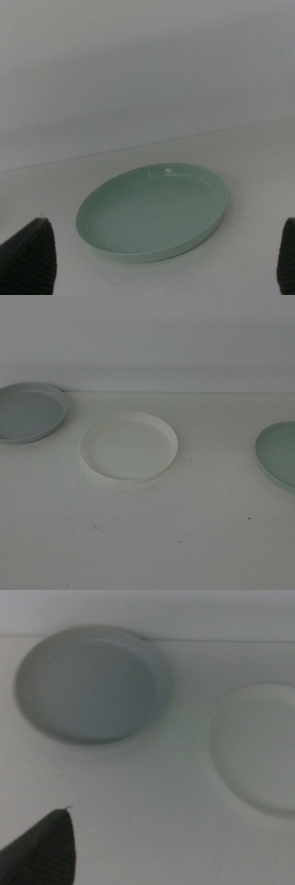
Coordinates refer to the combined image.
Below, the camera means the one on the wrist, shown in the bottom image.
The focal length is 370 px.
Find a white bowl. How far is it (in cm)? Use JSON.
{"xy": [284, 747], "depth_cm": 46.7}
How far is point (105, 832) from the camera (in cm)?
39.1
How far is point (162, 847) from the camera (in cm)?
39.0
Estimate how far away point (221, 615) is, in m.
0.518
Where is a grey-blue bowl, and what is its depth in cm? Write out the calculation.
Pixel: (87, 683)
Edge pixels: (15, 685), (172, 685)
Size in the image = 172 - 15 = 157 px
True size ≈ 19.9 cm
Distance = focal length * true size / size in the image = 370 * 19.9 / 157 = 46.9 cm
